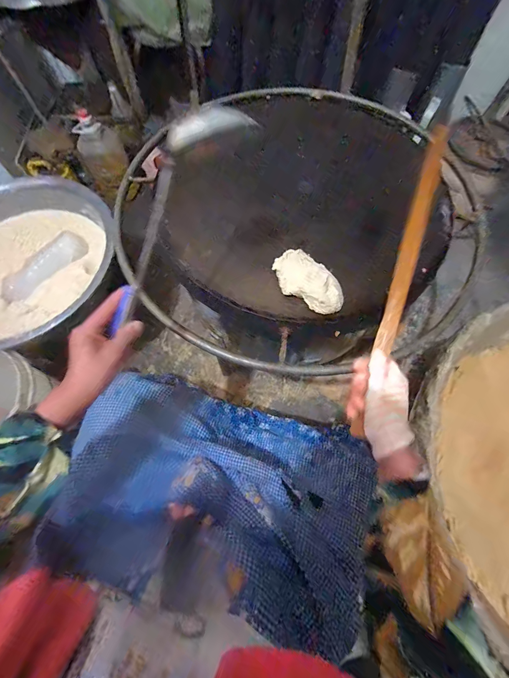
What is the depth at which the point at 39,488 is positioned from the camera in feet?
1.073

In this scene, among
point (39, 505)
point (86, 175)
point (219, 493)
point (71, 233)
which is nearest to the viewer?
point (39, 505)

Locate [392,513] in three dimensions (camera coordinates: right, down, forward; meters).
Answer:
(0.158, 0.201, 0.339)

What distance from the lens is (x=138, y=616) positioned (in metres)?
0.231

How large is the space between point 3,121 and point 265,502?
1.577 metres

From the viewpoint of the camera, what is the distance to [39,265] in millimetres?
830

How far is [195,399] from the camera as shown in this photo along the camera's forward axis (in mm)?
675

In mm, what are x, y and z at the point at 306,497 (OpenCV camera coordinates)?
(87, 264, 490)

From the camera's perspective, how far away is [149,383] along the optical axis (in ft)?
2.064

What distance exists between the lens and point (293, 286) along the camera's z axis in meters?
0.523

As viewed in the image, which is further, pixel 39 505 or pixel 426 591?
pixel 39 505

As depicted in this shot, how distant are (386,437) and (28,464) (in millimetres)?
413

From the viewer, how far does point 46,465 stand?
329 millimetres

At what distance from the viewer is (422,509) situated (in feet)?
1.063

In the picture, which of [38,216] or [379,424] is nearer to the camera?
[379,424]

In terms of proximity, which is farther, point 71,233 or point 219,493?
point 71,233

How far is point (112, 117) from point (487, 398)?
1.676m

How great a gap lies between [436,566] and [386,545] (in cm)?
4.8

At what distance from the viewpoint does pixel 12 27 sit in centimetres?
89.6

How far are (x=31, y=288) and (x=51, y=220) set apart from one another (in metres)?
0.238

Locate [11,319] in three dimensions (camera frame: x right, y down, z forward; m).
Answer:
(-0.679, -0.054, 0.821)

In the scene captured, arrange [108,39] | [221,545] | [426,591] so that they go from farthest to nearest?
[108,39] → [221,545] → [426,591]

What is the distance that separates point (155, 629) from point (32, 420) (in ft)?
0.786
